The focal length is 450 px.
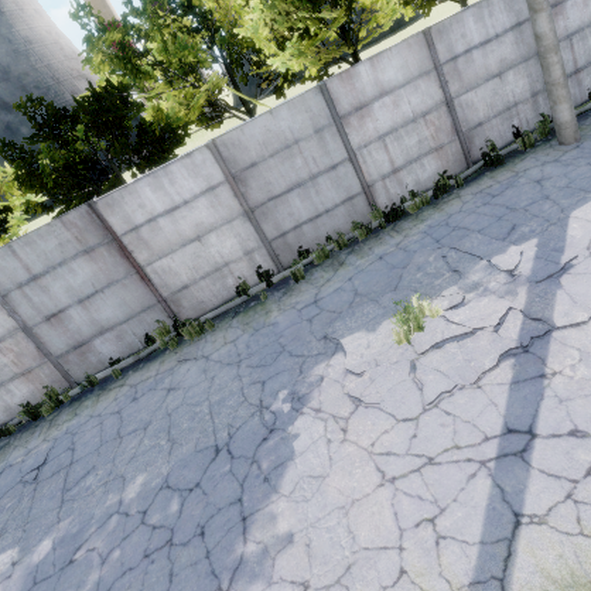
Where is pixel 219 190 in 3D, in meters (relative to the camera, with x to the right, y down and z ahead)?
(-1.73, -2.50, 10.45)

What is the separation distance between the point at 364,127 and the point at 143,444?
27.2ft

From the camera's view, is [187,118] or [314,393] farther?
[187,118]

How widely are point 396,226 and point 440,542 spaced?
7.46m

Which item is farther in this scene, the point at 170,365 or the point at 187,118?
the point at 187,118

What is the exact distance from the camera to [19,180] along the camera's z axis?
40.6ft

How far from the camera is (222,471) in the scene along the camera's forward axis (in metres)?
7.02

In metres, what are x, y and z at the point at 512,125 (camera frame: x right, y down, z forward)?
(5.90, -4.64, 11.45)

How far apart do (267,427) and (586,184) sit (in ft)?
24.9

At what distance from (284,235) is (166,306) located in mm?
3400

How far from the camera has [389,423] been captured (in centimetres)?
621

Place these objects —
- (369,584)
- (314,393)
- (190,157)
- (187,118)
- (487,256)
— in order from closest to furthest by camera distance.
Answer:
(369,584) → (314,393) → (487,256) → (190,157) → (187,118)

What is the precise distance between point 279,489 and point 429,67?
32.0ft

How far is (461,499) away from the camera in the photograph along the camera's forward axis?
4943 millimetres

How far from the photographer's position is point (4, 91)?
6264 cm

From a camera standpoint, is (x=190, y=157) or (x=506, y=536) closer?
(x=506, y=536)

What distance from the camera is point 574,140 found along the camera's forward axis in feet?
32.9

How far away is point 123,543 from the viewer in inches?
270

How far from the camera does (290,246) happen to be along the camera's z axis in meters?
11.5

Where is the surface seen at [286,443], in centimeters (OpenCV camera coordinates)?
(-10, 208, 685)

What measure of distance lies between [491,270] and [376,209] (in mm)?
4466

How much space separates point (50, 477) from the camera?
911cm

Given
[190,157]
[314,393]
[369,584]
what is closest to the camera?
[369,584]
